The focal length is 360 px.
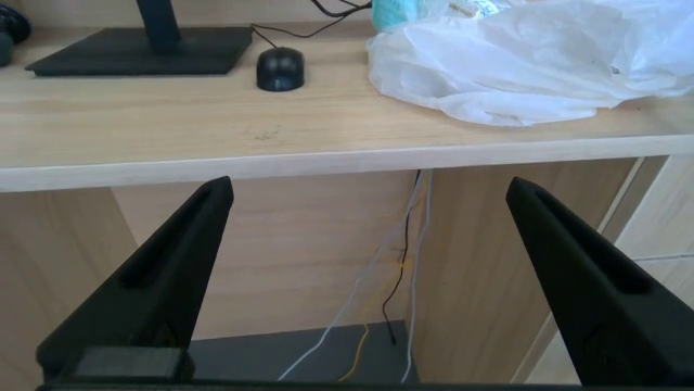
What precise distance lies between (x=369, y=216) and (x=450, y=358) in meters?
0.389

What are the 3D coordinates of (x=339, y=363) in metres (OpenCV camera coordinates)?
(-0.014, 0.506, 1.097)

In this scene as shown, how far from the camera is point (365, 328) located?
1.165 meters

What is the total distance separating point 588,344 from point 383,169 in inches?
8.21

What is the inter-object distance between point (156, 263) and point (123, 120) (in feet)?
0.956

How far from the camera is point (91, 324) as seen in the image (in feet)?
0.227

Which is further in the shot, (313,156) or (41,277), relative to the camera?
(41,277)

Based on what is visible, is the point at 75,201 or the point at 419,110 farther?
the point at 75,201

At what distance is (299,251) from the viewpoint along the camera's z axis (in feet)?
3.177

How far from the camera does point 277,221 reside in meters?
0.894

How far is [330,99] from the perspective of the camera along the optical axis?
13.85 inches

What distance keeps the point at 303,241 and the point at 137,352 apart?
88.9 cm

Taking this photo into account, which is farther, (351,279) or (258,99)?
(351,279)

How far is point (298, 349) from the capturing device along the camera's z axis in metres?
1.130

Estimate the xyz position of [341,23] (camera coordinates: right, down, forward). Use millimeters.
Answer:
(-6, -309, 599)

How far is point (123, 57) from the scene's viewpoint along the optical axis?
1.430 ft

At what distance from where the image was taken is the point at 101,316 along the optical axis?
0.071 meters

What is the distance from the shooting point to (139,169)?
266 mm

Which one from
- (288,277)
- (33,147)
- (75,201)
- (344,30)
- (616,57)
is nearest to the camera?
(616,57)

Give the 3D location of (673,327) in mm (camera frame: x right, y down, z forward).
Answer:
(68, 26, 71)

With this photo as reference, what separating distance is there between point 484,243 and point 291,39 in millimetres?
463

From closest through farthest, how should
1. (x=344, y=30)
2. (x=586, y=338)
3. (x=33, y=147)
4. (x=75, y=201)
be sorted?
(x=586, y=338) → (x=33, y=147) → (x=344, y=30) → (x=75, y=201)

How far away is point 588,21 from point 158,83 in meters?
0.407
